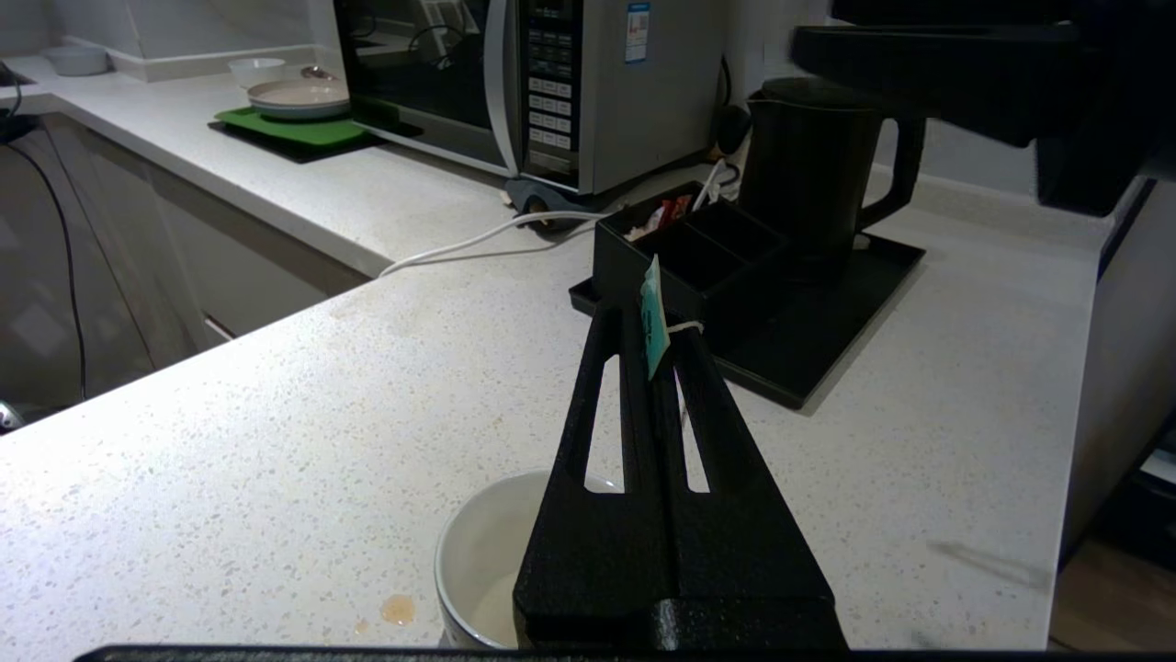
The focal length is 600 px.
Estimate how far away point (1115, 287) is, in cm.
74.9
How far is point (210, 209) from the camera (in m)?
0.97
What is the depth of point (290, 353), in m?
0.50
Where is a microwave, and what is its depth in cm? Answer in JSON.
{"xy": [548, 90], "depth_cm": 68.3}
